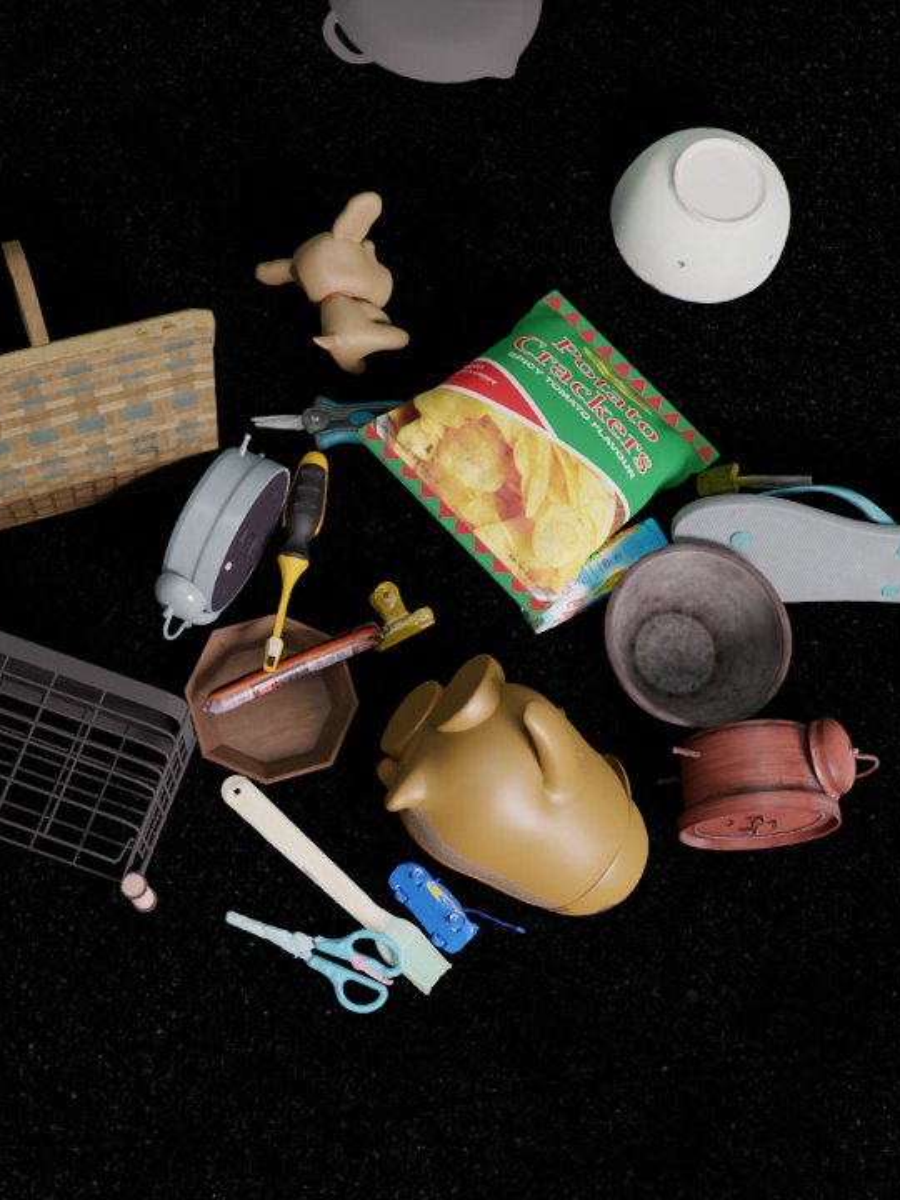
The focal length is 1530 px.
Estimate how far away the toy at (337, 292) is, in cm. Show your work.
Opposite edges: (317, 234), (400, 349)
Physical size parallel to the image plane ~ 11.3 cm
Size in pixels = sqrt((400 - 317)**2 + (349 - 234)**2) = 142 px
Depth = focal length * physical size / size in pixels = 1530 * 11.3 / 142 = 121.8 cm
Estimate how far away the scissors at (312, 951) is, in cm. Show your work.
Opposite edges: (231, 912), (371, 1013)
Physical size parallel to the image plane ~ 12.7 cm
Size in pixels = sqrt((371 - 231)**2 + (1013 - 912)**2) = 173 px
Depth = focal length * physical size / size in pixels = 1530 * 12.7 / 173 = 112.3 cm
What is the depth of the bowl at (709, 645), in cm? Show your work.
Opposite edges: (698, 541), (698, 729)
Physical size parallel to the image plane ~ 14.6 cm
Size in pixels = 729 - 541 = 188 px
Depth = focal length * physical size / size in pixels = 1530 * 14.6 / 188 = 118.8 cm
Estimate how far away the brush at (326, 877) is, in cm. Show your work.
Opposite edges: (230, 776), (439, 981)
Physical size parallel to the image plane ~ 21.8 cm
Size in pixels = sqrt((439 - 230)**2 + (981 - 776)**2) = 293 px
Depth = focal length * physical size / size in pixels = 1530 * 21.8 / 293 = 113.8 cm
